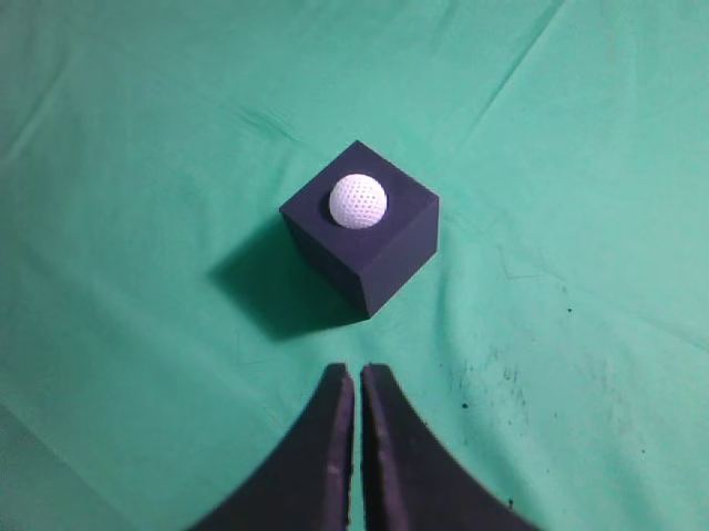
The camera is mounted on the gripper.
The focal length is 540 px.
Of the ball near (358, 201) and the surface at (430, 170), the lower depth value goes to the ball near (358, 201).
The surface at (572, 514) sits thirty-four centimetres from the camera.
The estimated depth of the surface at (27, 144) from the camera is fifty-seven centimetres.
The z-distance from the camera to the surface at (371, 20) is sixty centimetres.
